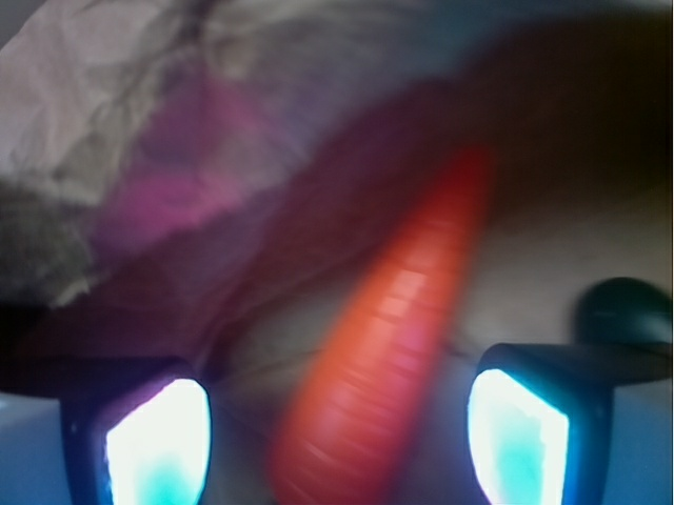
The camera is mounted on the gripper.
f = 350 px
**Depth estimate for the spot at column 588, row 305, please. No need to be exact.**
The depth is 9 cm.

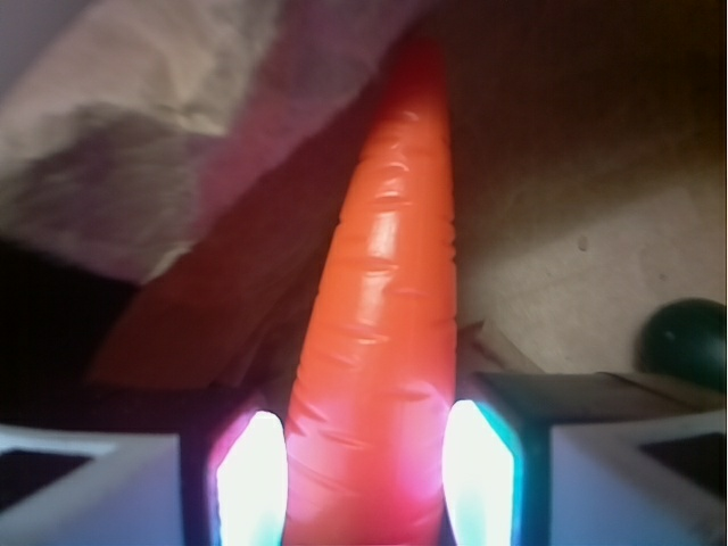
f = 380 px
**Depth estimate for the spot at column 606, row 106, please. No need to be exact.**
The depth is 9 cm.

